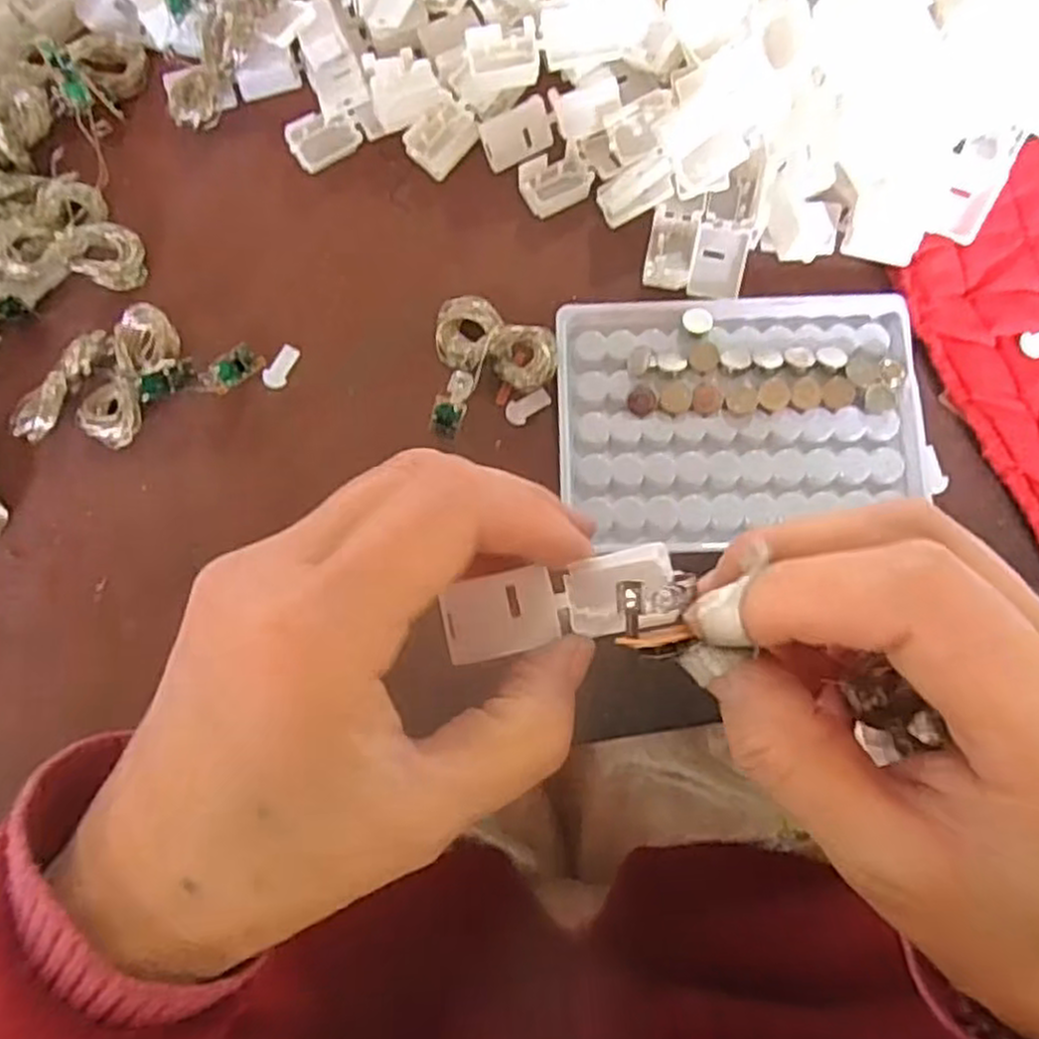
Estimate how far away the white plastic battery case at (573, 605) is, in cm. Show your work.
Edges: (443, 625), (674, 576)
Physical span ~ 5.7 cm
Span in pixels = sqrt((674 - 443)**2 + (625 - 576)**2) = 236 px
Focal length ~ 770 px
Depth = focal length * physical span / span in pixels = 770 * 5.7 / 236 = 18.6 cm
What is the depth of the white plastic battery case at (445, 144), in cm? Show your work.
Edges: (466, 107), (415, 163)
Physical span ~ 3.0 cm
Span in pixels = sqrt((466 - 415)**2 + (163 - 107)**2) = 76 px
Depth = focal length * physical span / span in pixels = 770 * 3.0 / 76 = 30.4 cm
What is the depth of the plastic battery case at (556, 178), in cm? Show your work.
Edges: (522, 198), (589, 166)
Physical span ~ 2.9 cm
Span in pixels = sqrt((589 - 522)**2 + (198 - 166)**2) = 74 px
Depth = focal length * physical span / span in pixels = 770 * 2.9 / 74 = 30.2 cm
